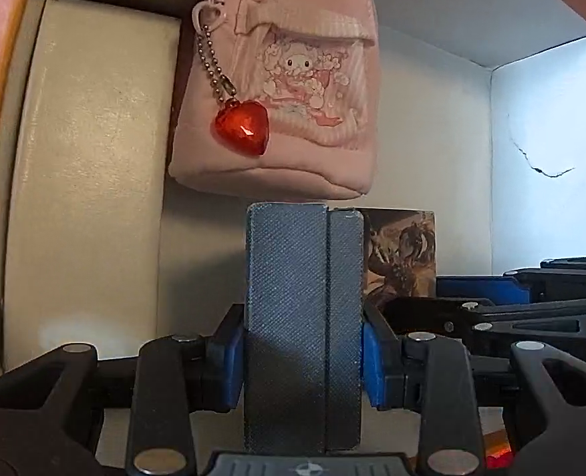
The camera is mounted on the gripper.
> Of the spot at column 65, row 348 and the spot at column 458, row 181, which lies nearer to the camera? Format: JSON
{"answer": "spot at column 65, row 348"}
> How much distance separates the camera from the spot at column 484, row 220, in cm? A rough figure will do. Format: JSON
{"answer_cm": 32}
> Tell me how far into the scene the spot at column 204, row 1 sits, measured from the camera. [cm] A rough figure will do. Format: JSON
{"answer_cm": 17}
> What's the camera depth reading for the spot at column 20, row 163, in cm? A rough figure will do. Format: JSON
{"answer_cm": 16}
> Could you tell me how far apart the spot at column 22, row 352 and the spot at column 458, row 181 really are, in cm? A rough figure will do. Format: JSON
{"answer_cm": 26}
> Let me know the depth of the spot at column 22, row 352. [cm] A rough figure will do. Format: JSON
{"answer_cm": 16}
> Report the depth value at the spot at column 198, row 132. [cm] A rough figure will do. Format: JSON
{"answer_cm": 17}
